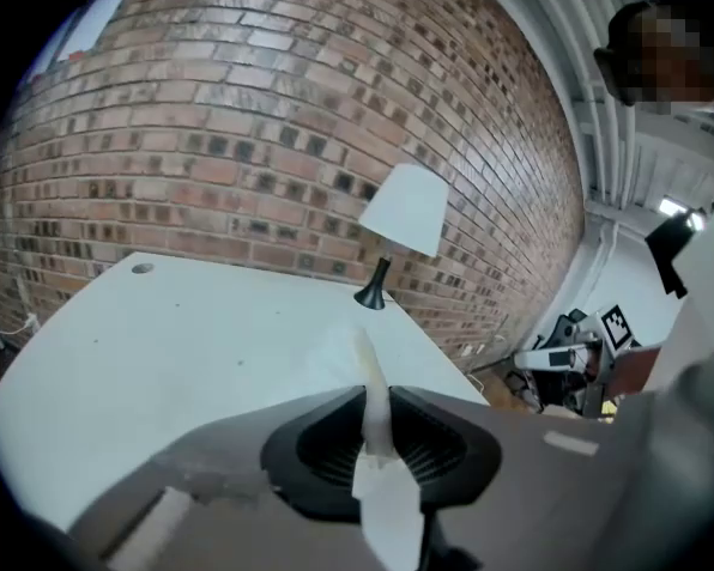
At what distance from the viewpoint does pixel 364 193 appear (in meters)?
0.490

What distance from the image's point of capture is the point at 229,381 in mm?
185

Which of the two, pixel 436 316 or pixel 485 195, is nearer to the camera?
pixel 485 195

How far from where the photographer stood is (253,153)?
0.356 meters

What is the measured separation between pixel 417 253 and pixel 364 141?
1.334 ft

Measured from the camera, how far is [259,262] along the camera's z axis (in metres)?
0.481

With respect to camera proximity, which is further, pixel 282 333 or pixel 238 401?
pixel 282 333

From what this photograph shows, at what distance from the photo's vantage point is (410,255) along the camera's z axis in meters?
0.638

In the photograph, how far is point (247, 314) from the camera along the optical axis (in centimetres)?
30.9

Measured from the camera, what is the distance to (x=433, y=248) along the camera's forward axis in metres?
0.395

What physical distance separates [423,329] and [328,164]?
2.685ft

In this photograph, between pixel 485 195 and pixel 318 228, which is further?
pixel 485 195

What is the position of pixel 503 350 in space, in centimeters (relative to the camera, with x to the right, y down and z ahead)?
(176.1, 76.9, 170.2)

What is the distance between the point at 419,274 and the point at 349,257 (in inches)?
12.10

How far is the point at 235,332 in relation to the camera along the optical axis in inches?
10.24

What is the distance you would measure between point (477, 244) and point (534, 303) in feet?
5.386

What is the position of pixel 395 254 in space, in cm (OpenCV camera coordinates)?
(13.5, -11.0, 61.7)
